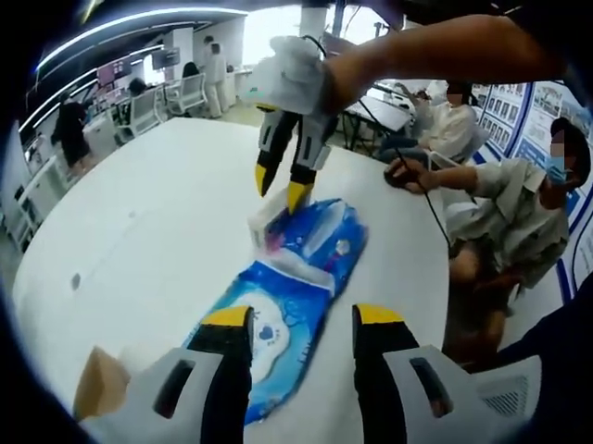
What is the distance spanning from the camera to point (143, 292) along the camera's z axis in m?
0.203

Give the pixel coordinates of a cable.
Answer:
(426, 194)

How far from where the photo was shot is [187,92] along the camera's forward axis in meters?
1.966

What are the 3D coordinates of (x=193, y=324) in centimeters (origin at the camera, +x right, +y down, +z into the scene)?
(-13.9, 13.1, 19.2)

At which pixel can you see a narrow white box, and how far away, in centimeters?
(269, 217), 24.3 centimeters

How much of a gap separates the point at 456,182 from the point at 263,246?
547mm

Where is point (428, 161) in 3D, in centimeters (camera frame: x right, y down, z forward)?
(90.4, -42.9, 116.5)

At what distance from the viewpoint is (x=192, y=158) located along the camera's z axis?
450mm

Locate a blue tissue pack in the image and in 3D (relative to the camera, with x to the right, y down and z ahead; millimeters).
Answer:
[323, 240], at (24, 24, 232)

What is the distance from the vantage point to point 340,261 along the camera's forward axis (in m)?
0.232

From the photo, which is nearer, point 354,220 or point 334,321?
point 334,321

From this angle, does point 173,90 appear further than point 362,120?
Yes

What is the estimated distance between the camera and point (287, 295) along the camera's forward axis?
0.202 meters

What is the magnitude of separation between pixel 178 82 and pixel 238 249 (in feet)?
11.902

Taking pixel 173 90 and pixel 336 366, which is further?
pixel 173 90

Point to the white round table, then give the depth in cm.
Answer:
[167,213], 31.2 cm

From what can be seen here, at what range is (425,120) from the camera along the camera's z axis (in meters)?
1.330

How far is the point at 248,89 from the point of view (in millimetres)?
143

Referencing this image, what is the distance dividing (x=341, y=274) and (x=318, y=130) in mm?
168

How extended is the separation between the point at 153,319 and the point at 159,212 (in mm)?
216

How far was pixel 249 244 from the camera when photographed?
28.7cm
